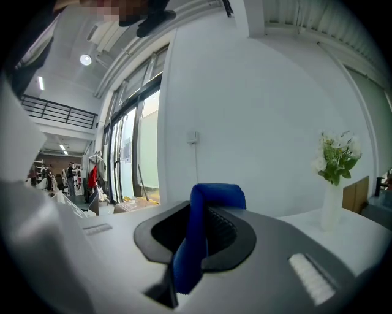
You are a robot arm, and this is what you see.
Depth check: is the blue cloth at (214,198) in front of the point at (132,120) from the camera's point of view? True or false?
Answer:
true
In three-dimensional space, how far apart are the point at (147,111) and the point at (177,196)? A rough figure will do.
Answer:
1.58 m or so.
am i right that the point at (220,203) is further from camera than the point at (177,196)
True or false?
Answer:
false
Compute the depth of the point at (273,97) in camera coordinates. A rough figure will do.
Answer:
I'd say 0.46 m.
does the point at (147,111) exceed 4 m in distance from the camera
True or false?
Answer:
false
From this vantage point, how far off is the point at (239,76)? A rough figure will do.
Answer:
Approximately 0.55 m.
What's the 3D distance the blue cloth at (214,198) to the point at (273,97)? A rough figure will do.
Answer:
My estimate is 0.74 m.
